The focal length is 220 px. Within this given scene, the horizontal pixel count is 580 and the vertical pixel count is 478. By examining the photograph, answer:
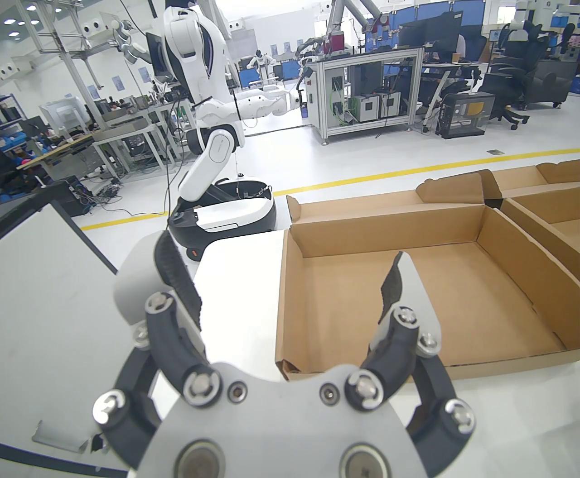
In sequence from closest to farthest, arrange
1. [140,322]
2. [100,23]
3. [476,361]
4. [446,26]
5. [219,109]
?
[140,322] → [476,361] → [219,109] → [446,26] → [100,23]

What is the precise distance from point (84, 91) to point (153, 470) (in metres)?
4.731

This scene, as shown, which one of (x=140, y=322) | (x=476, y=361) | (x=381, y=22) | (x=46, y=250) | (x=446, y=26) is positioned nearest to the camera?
(x=140, y=322)

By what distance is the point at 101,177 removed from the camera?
344.5cm

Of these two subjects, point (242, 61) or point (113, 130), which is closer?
point (113, 130)

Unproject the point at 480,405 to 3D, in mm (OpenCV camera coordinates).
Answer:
(195, 161, 192)

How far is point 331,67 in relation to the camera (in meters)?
2.432

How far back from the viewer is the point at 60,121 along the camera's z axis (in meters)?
2.665

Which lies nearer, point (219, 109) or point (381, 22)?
point (219, 109)

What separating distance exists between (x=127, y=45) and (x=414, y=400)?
391.1 centimetres

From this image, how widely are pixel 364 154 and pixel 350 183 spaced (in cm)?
70.3

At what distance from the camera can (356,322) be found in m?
0.281

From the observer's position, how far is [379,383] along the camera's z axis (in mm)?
59

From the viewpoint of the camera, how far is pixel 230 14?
3.876 m

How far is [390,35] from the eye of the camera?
2694 millimetres

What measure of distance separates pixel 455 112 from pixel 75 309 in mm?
3495

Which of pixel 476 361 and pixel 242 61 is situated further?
pixel 242 61

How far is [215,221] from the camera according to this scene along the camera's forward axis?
130.4cm

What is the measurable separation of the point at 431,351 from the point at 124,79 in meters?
5.951

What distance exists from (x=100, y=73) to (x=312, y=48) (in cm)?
408.0

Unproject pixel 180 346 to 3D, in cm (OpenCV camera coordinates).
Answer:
(-3.5, 3.6, 7.2)

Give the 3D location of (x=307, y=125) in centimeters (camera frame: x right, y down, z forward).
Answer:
(43.8, -204.5, 373.8)

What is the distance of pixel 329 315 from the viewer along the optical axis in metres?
0.297
